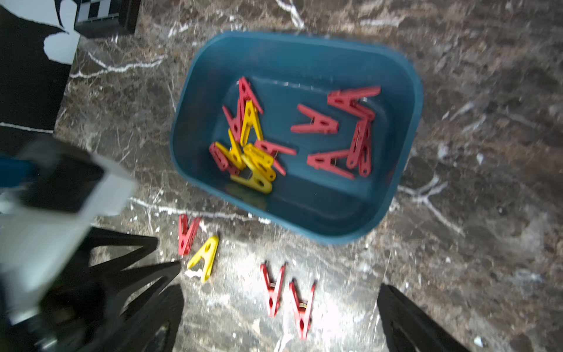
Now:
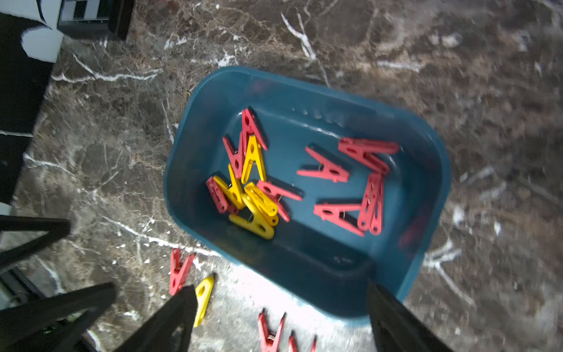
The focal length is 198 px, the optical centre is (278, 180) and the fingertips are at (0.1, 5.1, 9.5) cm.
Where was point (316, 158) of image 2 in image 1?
[307, 113]
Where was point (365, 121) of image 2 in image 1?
[349, 70]
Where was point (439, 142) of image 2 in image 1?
[413, 72]
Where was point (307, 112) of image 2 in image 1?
[297, 71]
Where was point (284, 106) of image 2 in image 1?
[277, 69]
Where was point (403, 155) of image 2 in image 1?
[384, 97]
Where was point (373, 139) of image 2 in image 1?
[357, 88]
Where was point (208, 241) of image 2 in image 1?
[217, 191]
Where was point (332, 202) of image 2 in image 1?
[323, 151]
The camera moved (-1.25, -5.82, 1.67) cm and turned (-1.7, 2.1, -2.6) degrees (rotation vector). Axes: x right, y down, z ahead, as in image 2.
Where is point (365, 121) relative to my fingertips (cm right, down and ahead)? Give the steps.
Match in image 1: (349, 70)
Lens distortion: small
Corrected for the turn = (349, 70) rotated by (1.7, -2.1, 2.6) degrees = (347, 67)
Disparity in y = 67 − 121 = -54 px
Pixels from centre = 67 − 180 = -113 px
Depth = (focal length × move down − pixels from centre × move ahead) / disparity = (198 × (-5.82) − (-113) × 1.67) / (-54) = (-1152.36 − (-188.71)) / (-54) = -963.65 / (-54) = 17.8 cm
Right of the camera ≈ 7.8 cm
Down from the camera ≈ -4.9 cm
From the fingertips = (right, down, depth) − fingertips = (7.8, -4.9, 17.8) − (0.1, 5.1, 9.5) = (7.7, -10.0, 8.3) cm
Is that point where the fingertips would close? no
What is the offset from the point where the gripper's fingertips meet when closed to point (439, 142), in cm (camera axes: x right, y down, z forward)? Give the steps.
Match in image 1: (413, 72)
Lens distortion: small
Corrected for the turn = (413, 72) rotated by (1.7, -2.1, 2.6) degrees = (409, 73)
Disparity in y = 73 − 142 = -69 px
Pixels from centre = 73 − 180 = -107 px
Depth = (focal length × move down − pixels from centre × move ahead) / disparity = (198 × (-5.82) − (-107) × 1.67) / (-69) = (-1152.36 − (-178.69)) / (-69) = -973.67 / (-69) = 14.1 cm
Right of the camera = (x − centre x) × depth / focal length = (439 − 278) × 14.1 / 198 = 11.5 cm
Down from the camera = (y − centre y) × depth / focal length = (142 − 180) × 14.1 / 198 = -2.7 cm
From the fingertips = (right, down, depth) − fingertips = (11.5, -2.7, 14.1) − (0.1, 5.1, 9.5) = (11.4, -7.8, 4.6) cm
Is that point where the fingertips would close? no
